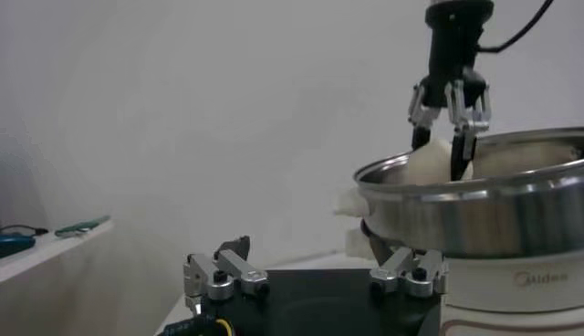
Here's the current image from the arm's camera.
Input: Find which of the surface at <260, 111> and the bun at <429, 163> lies farther from the camera. Tell me briefly.
Output: The surface at <260, 111>, by depth.
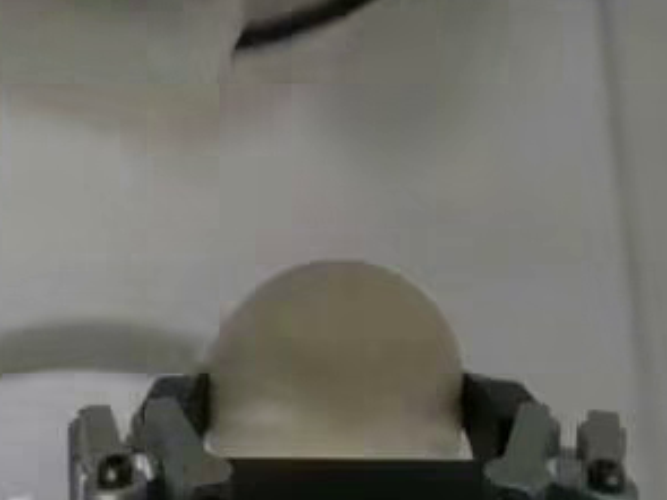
Input: Find which of the surface at <335, 426> and the surface at <593, 252> lies farther from the camera. Tell me briefly.
Output: The surface at <593, 252>, by depth.
